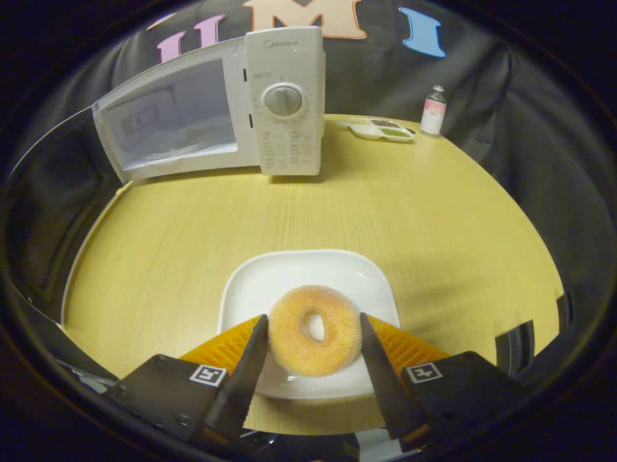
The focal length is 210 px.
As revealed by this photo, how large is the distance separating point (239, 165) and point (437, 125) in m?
0.53

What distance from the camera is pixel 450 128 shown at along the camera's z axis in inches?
20.66

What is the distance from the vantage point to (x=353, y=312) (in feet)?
0.45

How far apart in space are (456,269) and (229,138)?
386 millimetres

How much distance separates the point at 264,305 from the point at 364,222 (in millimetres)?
147

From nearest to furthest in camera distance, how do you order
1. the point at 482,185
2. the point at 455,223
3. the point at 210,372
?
1. the point at 210,372
2. the point at 455,223
3. the point at 482,185

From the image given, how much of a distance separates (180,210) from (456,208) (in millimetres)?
399

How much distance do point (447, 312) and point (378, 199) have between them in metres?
0.18

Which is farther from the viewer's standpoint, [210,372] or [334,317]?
[334,317]

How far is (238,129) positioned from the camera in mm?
244

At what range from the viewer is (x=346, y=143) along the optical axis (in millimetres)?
380

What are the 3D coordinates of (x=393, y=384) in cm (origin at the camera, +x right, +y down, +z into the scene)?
(3.6, 7.4, 5.9)

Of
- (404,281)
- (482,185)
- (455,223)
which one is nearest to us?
(404,281)

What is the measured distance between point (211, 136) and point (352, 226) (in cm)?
30.1

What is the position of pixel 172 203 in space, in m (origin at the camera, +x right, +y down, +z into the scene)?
(-0.211, -0.049, 0.267)

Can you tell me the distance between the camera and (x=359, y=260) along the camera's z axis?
187mm

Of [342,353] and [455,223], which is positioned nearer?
[342,353]

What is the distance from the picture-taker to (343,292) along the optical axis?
0.17 m

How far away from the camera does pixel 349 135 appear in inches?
16.31

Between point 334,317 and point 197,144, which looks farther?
point 197,144

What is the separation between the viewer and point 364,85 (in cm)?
45.8

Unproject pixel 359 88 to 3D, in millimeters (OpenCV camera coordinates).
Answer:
(152, -494, 471)

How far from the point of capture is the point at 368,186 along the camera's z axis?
27.5 cm
